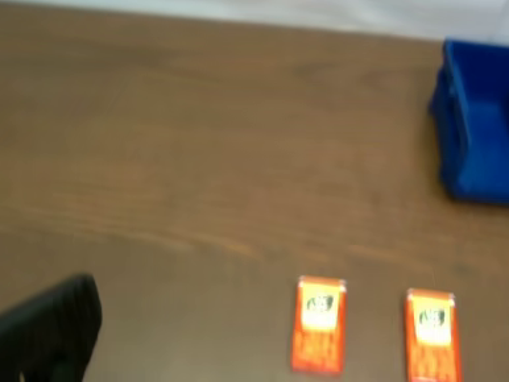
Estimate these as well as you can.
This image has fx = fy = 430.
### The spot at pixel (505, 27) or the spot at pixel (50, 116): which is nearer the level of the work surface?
The spot at pixel (50, 116).

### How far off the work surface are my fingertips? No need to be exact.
0.24 meters.

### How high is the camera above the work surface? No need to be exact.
0.34 meters.

